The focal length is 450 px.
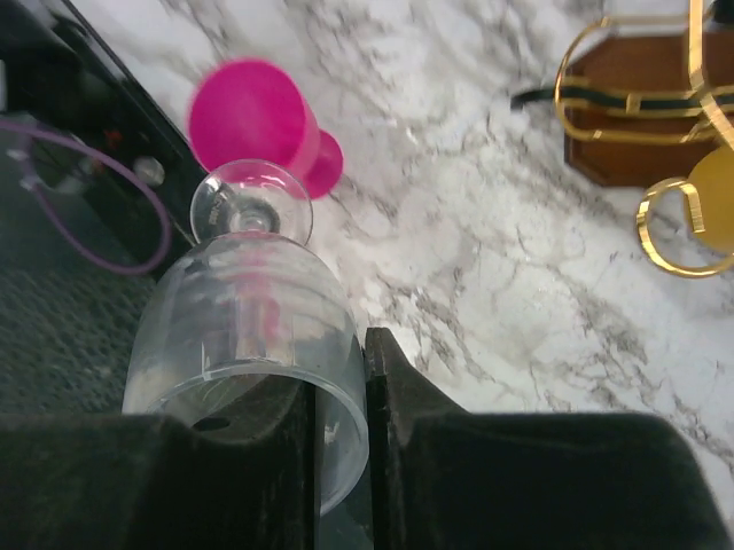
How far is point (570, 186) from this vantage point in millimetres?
433

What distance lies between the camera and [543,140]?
0.43 meters

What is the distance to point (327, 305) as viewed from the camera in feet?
0.44

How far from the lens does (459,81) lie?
1.434ft

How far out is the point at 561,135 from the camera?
431 millimetres

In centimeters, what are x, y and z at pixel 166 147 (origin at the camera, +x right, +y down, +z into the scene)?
(-21.1, -13.6, 46.9)

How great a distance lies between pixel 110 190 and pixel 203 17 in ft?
0.68

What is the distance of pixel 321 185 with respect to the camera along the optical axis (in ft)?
1.50

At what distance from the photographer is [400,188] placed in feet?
1.48

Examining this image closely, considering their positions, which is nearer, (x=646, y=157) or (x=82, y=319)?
(x=646, y=157)

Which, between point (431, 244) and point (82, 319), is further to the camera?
point (82, 319)

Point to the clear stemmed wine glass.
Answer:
(247,332)

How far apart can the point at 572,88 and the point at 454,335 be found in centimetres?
24.4

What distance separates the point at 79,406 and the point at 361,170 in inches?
16.32

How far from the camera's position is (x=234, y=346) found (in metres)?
0.11

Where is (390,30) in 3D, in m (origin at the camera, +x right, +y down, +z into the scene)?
(0.021, -0.243, 0.440)

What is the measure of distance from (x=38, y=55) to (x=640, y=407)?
0.62m

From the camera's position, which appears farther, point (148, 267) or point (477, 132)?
point (148, 267)
